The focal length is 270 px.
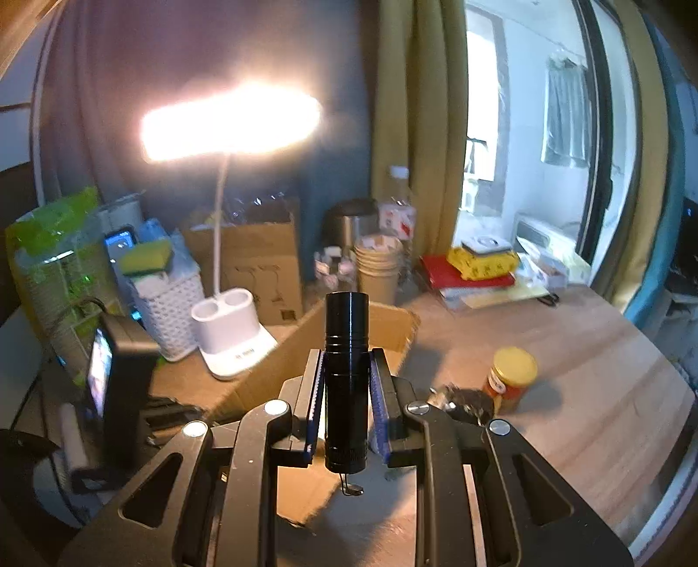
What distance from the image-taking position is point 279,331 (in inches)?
15.99

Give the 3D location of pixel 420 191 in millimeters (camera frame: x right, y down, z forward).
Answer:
(141, -176, 469)

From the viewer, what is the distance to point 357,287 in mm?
429

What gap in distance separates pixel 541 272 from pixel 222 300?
622mm

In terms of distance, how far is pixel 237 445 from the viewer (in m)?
0.060

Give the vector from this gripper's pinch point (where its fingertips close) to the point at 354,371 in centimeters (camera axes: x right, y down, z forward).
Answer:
(0.3, 0.0, -1.9)

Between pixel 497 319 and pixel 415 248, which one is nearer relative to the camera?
pixel 497 319

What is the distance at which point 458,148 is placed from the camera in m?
0.417

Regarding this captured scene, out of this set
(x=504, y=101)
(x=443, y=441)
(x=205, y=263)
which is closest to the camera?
(x=443, y=441)

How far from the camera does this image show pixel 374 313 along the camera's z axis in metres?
0.350

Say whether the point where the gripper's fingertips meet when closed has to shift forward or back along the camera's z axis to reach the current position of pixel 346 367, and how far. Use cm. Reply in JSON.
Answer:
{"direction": "back", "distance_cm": 1.9}

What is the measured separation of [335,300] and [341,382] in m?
0.035

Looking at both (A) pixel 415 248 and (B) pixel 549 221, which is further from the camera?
(B) pixel 549 221

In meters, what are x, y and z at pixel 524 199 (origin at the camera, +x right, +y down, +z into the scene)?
(1.658, -0.797, 2.000)

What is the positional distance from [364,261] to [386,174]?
0.169 meters

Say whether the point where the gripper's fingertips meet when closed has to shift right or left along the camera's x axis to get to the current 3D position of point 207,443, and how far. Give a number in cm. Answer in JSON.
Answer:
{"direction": "left", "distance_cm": 4.1}

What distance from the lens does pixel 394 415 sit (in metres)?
0.076

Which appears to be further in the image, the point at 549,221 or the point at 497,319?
the point at 549,221

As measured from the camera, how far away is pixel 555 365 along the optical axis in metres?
0.298

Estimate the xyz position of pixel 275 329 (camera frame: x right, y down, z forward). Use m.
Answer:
(-0.110, 0.069, 0.411)

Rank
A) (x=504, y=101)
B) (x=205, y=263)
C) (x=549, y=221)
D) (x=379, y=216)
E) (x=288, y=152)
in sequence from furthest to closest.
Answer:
(x=549, y=221) > (x=504, y=101) > (x=379, y=216) > (x=288, y=152) > (x=205, y=263)

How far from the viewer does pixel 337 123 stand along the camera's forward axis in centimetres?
38.3

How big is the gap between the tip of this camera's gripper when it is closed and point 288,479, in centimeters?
16.9

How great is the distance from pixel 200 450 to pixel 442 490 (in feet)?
0.208

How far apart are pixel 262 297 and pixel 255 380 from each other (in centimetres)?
16.8

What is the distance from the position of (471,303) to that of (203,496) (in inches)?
19.11

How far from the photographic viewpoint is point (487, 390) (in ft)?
0.851
